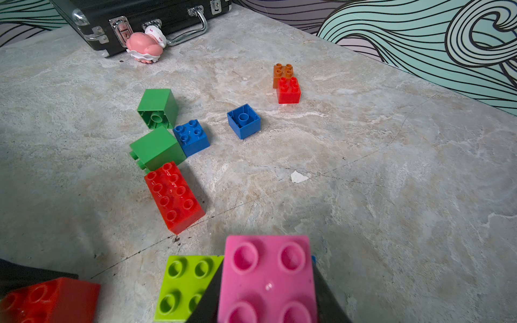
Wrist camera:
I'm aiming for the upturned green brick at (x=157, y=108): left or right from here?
left

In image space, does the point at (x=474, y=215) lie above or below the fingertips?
Above.

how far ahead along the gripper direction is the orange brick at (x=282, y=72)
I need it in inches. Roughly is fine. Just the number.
10

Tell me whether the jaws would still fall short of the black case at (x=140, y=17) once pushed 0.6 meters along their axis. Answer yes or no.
No.

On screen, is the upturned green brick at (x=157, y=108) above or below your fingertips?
Above.

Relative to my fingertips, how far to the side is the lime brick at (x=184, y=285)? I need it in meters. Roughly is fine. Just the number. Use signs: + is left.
0.05

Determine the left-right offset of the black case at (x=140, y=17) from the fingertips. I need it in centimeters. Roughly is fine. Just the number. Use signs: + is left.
23

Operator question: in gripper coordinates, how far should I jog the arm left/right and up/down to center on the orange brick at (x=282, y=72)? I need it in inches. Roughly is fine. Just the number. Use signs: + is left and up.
(-1, 3)

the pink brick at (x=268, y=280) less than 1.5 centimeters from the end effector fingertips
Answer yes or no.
No.

